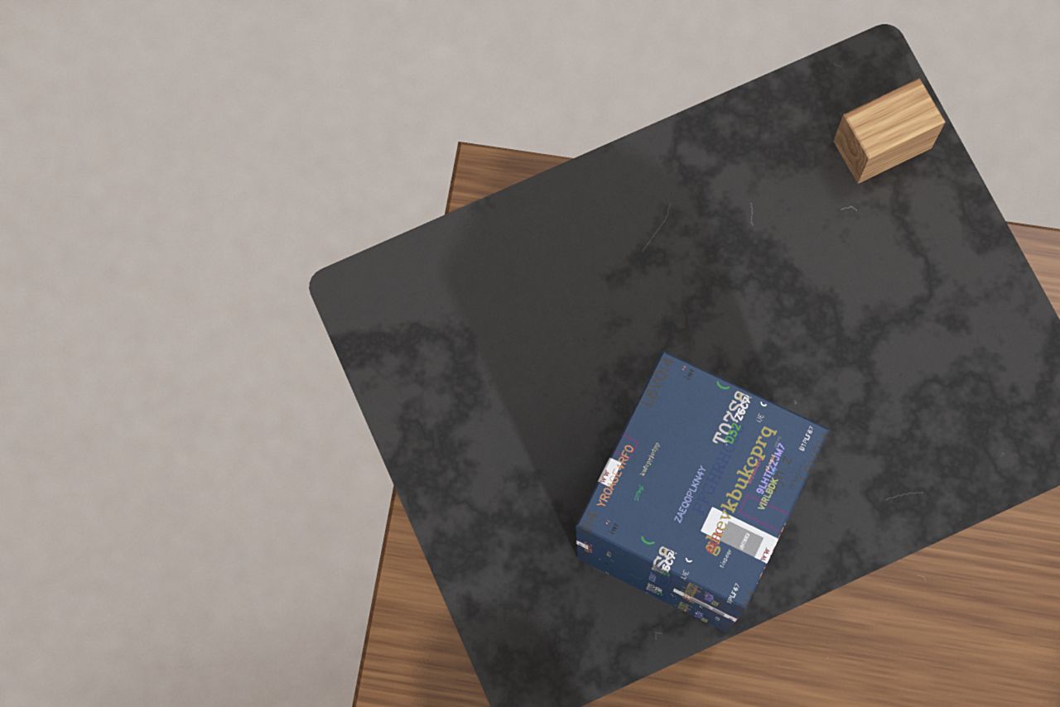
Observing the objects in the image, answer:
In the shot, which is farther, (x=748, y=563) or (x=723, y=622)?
(x=723, y=622)

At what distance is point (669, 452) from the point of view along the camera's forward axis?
0.679m

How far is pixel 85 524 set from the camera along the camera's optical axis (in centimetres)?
153.1

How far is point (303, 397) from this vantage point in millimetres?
1552

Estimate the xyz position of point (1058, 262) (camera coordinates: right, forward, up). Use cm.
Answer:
(23.9, 79.6, 4.1)

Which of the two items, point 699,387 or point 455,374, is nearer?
point 699,387

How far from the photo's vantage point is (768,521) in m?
0.672

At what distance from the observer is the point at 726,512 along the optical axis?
0.673m

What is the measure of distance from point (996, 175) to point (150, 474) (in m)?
0.799

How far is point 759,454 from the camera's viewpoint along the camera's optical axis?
678mm

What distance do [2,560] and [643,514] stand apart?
996mm

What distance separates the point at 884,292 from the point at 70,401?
95.4 centimetres

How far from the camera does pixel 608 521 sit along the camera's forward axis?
2.210 feet

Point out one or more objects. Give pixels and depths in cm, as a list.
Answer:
- box (697,491): 67.5 cm

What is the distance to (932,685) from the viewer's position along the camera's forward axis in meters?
0.752

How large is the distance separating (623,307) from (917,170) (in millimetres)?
151

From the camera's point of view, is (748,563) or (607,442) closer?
(748,563)

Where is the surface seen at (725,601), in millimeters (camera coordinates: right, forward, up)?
(75, 671, -95)
